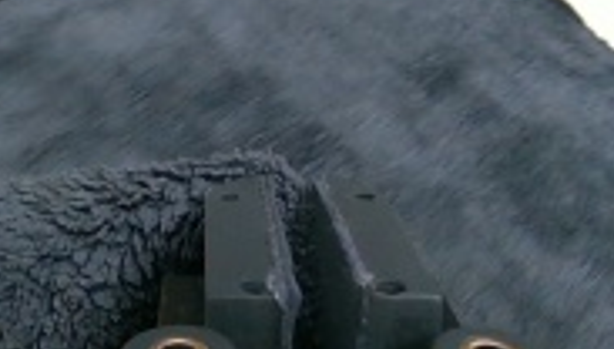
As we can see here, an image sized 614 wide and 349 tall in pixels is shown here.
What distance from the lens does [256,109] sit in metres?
0.236

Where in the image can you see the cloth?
(18, 273)

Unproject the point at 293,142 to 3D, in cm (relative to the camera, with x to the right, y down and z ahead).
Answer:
(-0.5, -1.0, 23.0)

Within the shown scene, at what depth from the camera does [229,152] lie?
0.724 feet

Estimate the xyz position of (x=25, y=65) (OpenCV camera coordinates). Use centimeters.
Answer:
(-8.9, -3.4, 22.1)

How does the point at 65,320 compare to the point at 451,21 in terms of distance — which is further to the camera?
the point at 451,21

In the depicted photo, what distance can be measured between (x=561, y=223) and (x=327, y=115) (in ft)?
0.270

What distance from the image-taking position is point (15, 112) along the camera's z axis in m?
0.208

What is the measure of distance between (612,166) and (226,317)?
0.220 meters

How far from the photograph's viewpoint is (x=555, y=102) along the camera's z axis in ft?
0.918

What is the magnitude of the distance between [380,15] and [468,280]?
0.115 meters

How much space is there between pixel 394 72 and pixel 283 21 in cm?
4.4

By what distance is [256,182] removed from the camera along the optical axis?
0.390 ft

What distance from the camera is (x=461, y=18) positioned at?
29.4 cm

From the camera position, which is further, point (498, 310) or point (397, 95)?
point (397, 95)

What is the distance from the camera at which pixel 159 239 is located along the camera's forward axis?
0.117 m

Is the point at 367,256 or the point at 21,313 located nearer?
the point at 367,256

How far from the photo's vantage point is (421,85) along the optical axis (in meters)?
0.265
